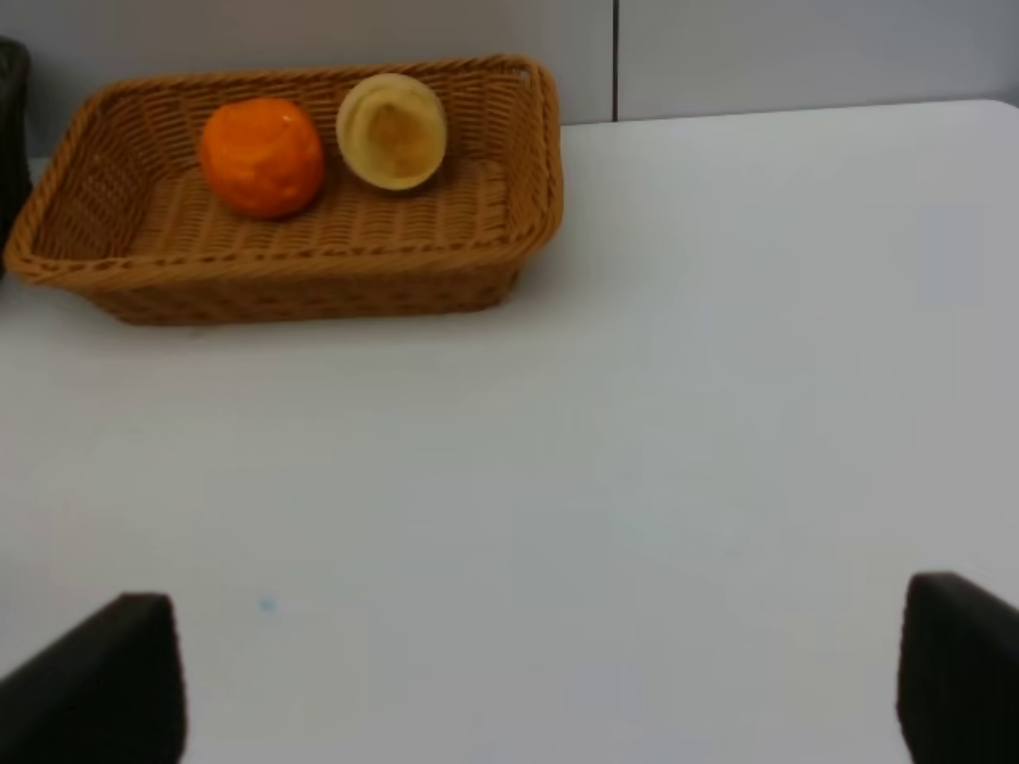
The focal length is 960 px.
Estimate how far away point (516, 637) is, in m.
0.394
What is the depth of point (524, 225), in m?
0.489
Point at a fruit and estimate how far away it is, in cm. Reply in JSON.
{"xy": [263, 166], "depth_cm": 54.7}
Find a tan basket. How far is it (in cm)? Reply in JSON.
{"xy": [121, 226], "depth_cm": 58.0}
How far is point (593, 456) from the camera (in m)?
0.460
